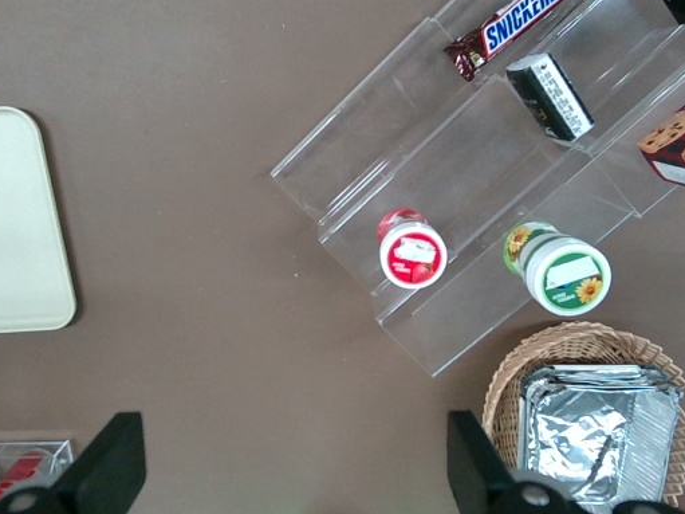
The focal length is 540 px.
depth of pixel (433, 401)
Answer:
about 65.3 centimeters
Distance of pixel (410, 156) from the lens?
Answer:
about 54.9 centimeters
How much distance separates the camera from pixel (140, 367)?
Answer:
about 64.4 centimeters
